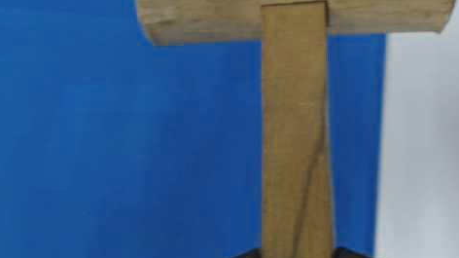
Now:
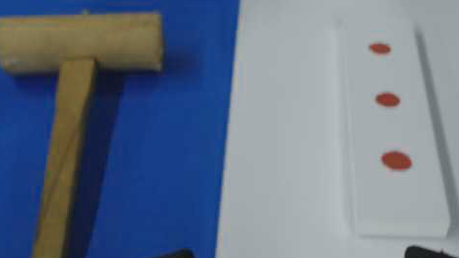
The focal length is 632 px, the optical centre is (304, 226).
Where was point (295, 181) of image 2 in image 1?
out of view
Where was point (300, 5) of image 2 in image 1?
out of view
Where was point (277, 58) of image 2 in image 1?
[434, 211]
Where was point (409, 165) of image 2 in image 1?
out of view
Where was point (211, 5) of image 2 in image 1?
[336, 87]
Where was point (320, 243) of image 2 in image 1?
out of view
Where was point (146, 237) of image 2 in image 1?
out of view
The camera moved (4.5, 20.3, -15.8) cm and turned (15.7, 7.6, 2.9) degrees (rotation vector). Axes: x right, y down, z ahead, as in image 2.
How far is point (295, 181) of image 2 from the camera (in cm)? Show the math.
Same point in image 1: out of view, so can't triangulate
Estimated depth: about 40.2 cm
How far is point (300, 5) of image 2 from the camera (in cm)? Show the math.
Same point in image 1: out of view, so can't triangulate
Estimated depth: about 51.9 cm
